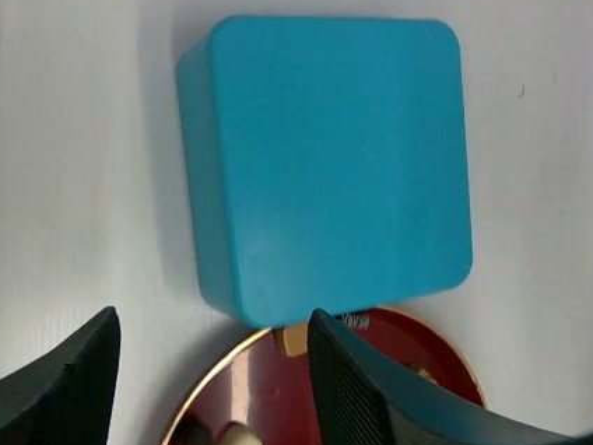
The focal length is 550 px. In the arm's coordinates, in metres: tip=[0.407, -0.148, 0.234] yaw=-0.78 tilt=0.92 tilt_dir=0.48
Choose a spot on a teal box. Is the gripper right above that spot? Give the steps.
Teal box: at (325, 133)
Where the gripper would land: (91, 277)
Gap right in the picture ≈ 0.131 m
Gap up in the picture ≈ 0.088 m
Picture right, in the arm's axes = (cos(yaw), sin(yaw)) = (cos(-0.78), sin(-0.78)) = (0.711, -0.703)
Picture up, in the arm's axes = (-sin(yaw), cos(yaw)) = (0.703, 0.711)
Move = gap right · picture right + gap up · picture up = 0.131 · (0.711, -0.703) + 0.088 · (0.703, 0.711) = (0.155, -0.030) m
Goal = tip + move = (0.407, -0.148) + (0.155, -0.030) = (0.562, -0.178) m
Distance to move = √(0.155² + (-0.030)²) = 0.158 m
Lined up (within 0.02 m)? 0.158 ≥ 0.02, so no
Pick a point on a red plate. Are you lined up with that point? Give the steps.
Red plate: at (256, 388)
Where the gripper would land: (91, 277)
Gap right in the picture ≈ 0.116 m
Gap up in the picture ≈ -0.082 m
Picture right, in the arm's axes = (cos(yaw), sin(yaw)) = (cos(-0.78), sin(-0.78)) = (0.711, -0.703)
Picture up, in the arm's axes = (-sin(yaw), cos(yaw)) = (0.703, 0.711)
Move = gap right · picture right + gap up · picture up = 0.116 · (0.711, -0.703) + (-0.082) · (0.703, 0.711) = (0.025, -0.140) m
Goal = tip + move = (0.407, -0.148) + (0.025, -0.140) = (0.432, -0.288) m
Distance to move = √(0.025² + (-0.140)²) = 0.142 m
Lined up (within 0.02 m)? 0.142 ≥ 0.02, so no
